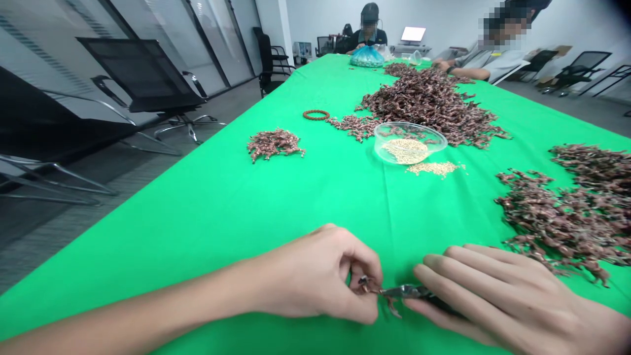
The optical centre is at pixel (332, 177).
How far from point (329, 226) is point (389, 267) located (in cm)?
10.0

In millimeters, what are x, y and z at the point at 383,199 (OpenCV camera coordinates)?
(84, 49, 258)

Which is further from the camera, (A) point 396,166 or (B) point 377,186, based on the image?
(A) point 396,166

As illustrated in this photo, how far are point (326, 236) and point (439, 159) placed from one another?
1.130 feet

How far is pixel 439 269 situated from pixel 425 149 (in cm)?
29.5

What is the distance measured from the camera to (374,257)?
15.2cm

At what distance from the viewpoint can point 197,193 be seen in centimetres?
24.8

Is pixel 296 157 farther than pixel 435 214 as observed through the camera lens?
Yes

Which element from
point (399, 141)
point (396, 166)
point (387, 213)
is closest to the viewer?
point (387, 213)

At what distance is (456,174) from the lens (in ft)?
1.039

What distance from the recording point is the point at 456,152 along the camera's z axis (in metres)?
0.376

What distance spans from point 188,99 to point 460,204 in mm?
2413

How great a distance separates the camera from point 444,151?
0.378 m

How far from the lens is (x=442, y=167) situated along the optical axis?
32.8 centimetres

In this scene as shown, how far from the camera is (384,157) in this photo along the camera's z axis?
13.45 inches

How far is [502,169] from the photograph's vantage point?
0.333 metres

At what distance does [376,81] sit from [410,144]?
0.811 metres

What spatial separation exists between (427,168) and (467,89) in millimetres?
921

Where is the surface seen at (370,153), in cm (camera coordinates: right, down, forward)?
(8.6, -7.1, 35.4)

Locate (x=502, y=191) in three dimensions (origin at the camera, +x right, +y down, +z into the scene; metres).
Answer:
(0.314, 0.036, 0.287)

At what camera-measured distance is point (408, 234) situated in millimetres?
212

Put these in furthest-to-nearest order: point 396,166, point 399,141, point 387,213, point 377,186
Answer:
1. point 399,141
2. point 396,166
3. point 377,186
4. point 387,213

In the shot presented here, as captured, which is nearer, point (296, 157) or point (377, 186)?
point (377, 186)
